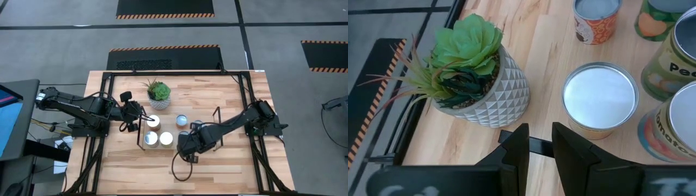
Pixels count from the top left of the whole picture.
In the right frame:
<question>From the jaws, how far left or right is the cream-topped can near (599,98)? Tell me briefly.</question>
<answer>Should be 2.4 in to the right.</answer>
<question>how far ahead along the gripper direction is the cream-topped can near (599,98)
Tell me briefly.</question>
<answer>Approximately 2.4 in.</answer>
